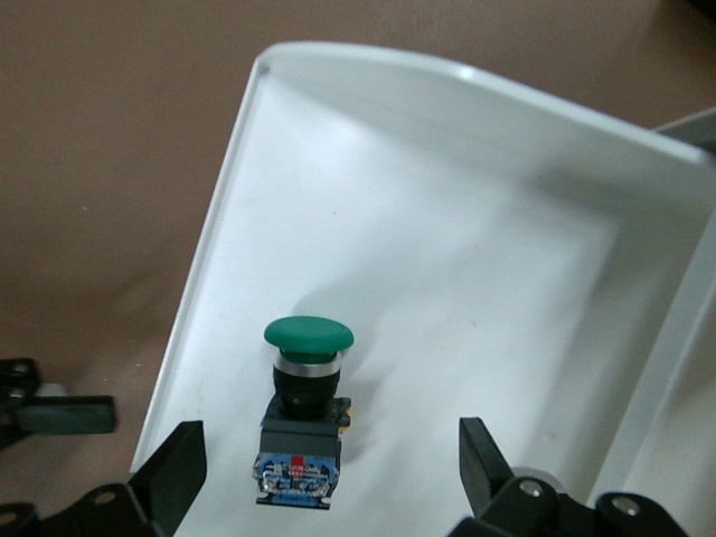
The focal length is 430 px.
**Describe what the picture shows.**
A push button with a green mushroom-shaped cap and a dark body lies in a white bin on a brown surface, with black gripper parts visible along the lower edges.

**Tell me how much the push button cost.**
I can't tell its price from the photo.

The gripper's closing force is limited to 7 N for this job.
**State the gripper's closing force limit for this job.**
The closing force limit is 7 N.

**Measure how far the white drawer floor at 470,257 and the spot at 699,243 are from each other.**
~9.3 centimeters

